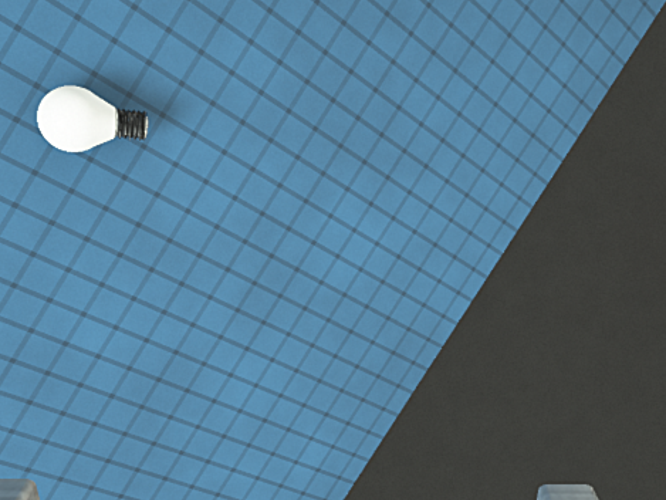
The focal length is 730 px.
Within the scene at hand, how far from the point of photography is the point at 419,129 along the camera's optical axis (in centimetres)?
41.1

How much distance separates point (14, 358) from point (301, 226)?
15.8 cm

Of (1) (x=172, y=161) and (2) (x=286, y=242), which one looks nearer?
(1) (x=172, y=161)

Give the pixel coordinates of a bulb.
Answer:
(85, 120)

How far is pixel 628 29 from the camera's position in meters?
0.443

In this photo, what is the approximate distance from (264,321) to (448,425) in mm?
1330

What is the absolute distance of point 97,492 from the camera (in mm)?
408

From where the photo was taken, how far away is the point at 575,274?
166.0 cm

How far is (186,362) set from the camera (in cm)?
40.3

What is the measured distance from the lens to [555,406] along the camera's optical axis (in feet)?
5.828

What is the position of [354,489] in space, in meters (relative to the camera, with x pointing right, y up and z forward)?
(0.047, -0.528, 1.612)

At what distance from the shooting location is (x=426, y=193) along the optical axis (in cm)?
42.6

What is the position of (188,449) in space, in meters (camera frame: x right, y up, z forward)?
(-0.082, -0.114, 0.421)

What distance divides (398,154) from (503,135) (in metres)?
0.071

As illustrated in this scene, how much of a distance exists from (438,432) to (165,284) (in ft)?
4.493

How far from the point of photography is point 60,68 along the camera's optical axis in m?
0.333
